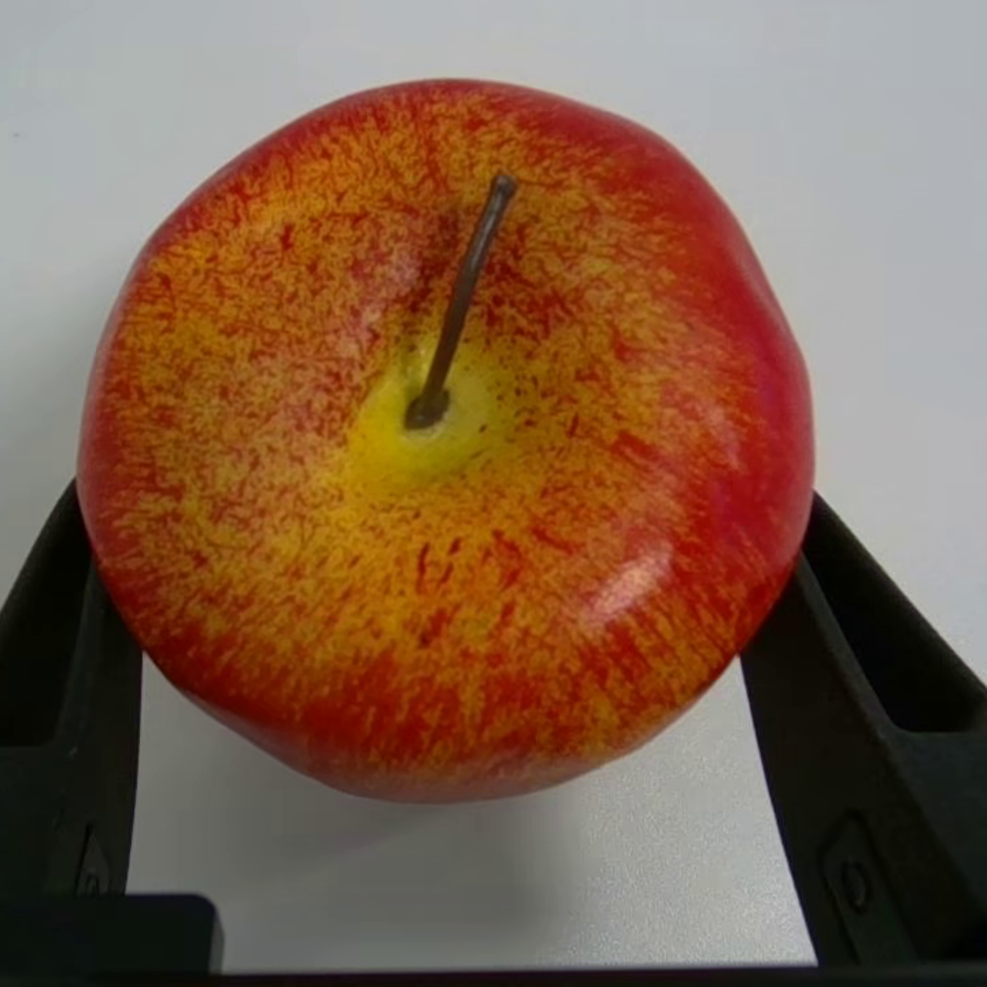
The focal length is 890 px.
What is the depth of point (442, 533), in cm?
7.5
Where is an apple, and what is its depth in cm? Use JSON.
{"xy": [447, 570], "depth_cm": 7.3}
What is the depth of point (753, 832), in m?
0.15
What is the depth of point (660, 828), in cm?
14.7
